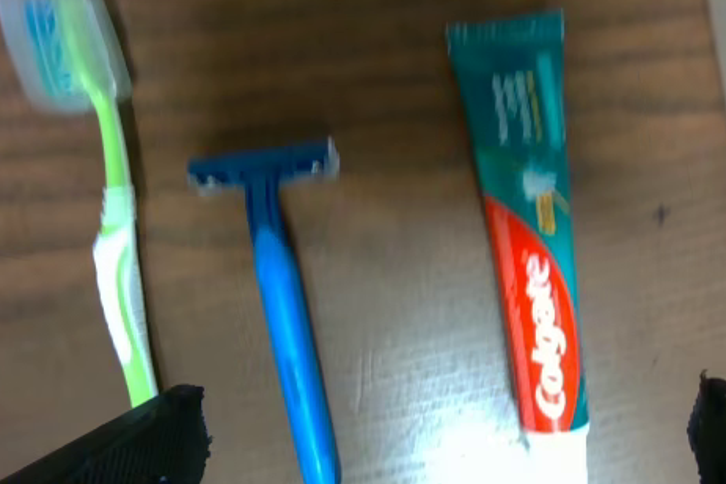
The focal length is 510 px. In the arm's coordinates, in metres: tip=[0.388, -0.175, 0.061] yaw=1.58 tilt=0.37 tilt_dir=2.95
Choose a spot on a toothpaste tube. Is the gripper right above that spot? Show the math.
Toothpaste tube: at (506, 54)
Going straight down, the gripper lands at: (419, 314)
Gap right in the picture: about 0.024 m
Gap up in the picture: about 0.079 m
Picture right, in the arm's axes = (cos(yaw), sin(yaw)) = (cos(1.58), sin(1.58)) = (-0.009, 1.000)
Picture up, in the arm's axes = (-sin(yaw), cos(yaw)) = (-1.000, -0.009)
Move = gap right * picture right + gap up * picture up = 0.024 * (-0.009, 1.000) + 0.079 * (-1.000, -0.009) = (-0.079, 0.023) m
Target = tip + move = (0.388, -0.175) + (-0.079, 0.023) = (0.309, -0.152) m
Length of the move = sqrt((-0.079)^2 + 0.023^2) = 0.082 m
Lined up (within 0.02 m)? 0.082 >= 0.02, so no
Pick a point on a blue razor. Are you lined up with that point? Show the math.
Blue razor: at (258, 172)
Going straight down, the gripper lands at: (419, 314)
Gap right in the picture: about -0.047 m
Gap up in the picture: about 0.044 m
Picture right, in the arm's axes = (cos(yaw), sin(yaw)) = (cos(1.58), sin(1.58)) = (-0.009, 1.000)
Picture up, in the arm's axes = (-sin(yaw), cos(yaw)) = (-1.000, -0.009)
Move = gap right * picture right + gap up * picture up = -0.047 * (-0.009, 1.000) + 0.044 * (-1.000, -0.009) = (-0.044, -0.047) m
Target = tip + move = (0.388, -0.175) + (-0.044, -0.047) = (0.344, -0.222) m
Length of the move = sqrt((-0.044)^2 + (-0.047)^2) = 0.064 m
Lined up (within 0.02 m)? 0.064 >= 0.02, so no
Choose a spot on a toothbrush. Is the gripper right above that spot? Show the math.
Toothbrush: at (66, 55)
Going straight down, the gripper lands at: (419, 314)
Gap right in the picture: about -0.096 m
Gap up in the picture: about 0.075 m
Picture right, in the arm's axes = (cos(yaw), sin(yaw)) = (cos(1.58), sin(1.58)) = (-0.009, 1.000)
Picture up, in the arm's axes = (-sin(yaw), cos(yaw)) = (-1.000, -0.009)
Move = gap right * picture right + gap up * picture up = -0.096 * (-0.009, 1.000) + 0.075 * (-1.000, -0.009) = (-0.074, -0.097) m
Target = tip + move = (0.388, -0.175) + (-0.074, -0.097) = (0.314, -0.272) m
Length of the move = sqrt((-0.074)^2 + (-0.097)^2) = 0.122 m
Lined up (within 0.02 m)? 0.122 >= 0.02, so no
